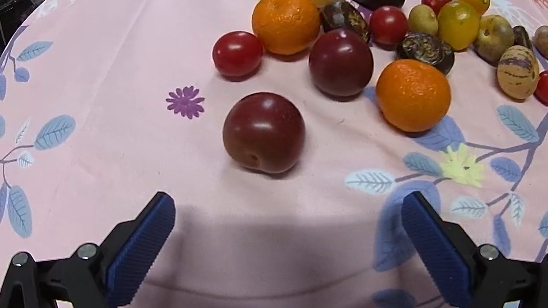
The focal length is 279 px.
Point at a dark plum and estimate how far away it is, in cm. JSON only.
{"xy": [263, 133], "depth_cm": 12.1}
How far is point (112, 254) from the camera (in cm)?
6.4
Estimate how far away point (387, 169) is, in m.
0.136
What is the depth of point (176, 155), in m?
0.146
